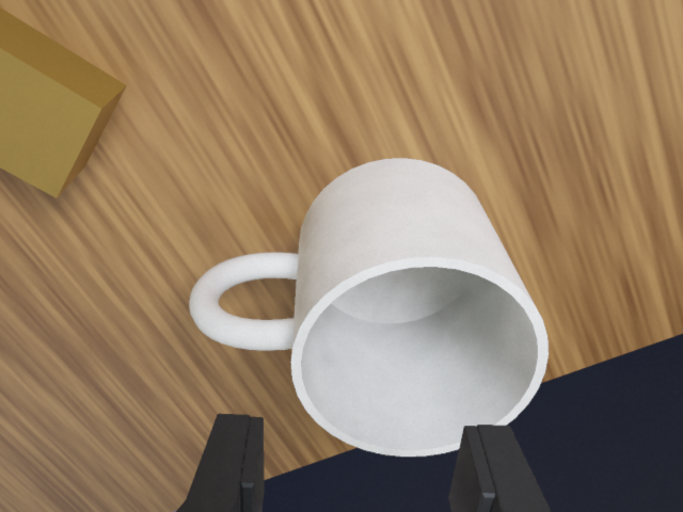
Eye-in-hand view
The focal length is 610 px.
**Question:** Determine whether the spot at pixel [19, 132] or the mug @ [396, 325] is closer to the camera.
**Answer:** the spot at pixel [19, 132]

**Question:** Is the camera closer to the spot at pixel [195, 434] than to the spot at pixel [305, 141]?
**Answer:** no

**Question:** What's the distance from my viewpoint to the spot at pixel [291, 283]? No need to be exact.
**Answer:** 259 mm

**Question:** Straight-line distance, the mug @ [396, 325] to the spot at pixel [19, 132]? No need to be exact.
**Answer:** 163 mm

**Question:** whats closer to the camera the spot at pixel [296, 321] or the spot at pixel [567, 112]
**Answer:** the spot at pixel [296, 321]

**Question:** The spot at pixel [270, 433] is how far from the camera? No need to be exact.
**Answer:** 303 mm

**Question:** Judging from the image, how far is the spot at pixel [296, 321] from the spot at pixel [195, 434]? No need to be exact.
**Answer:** 145 mm

